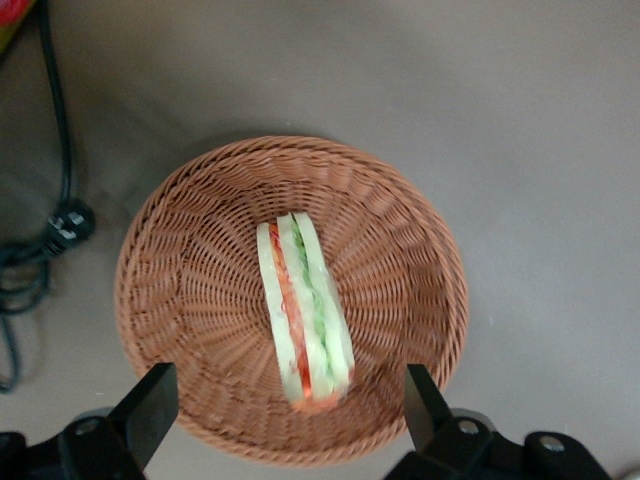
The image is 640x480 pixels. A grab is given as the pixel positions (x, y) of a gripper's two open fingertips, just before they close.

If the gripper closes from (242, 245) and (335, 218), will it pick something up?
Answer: No

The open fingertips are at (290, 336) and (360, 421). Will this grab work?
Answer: No

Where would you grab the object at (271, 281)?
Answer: [[258, 360], [362, 320]]

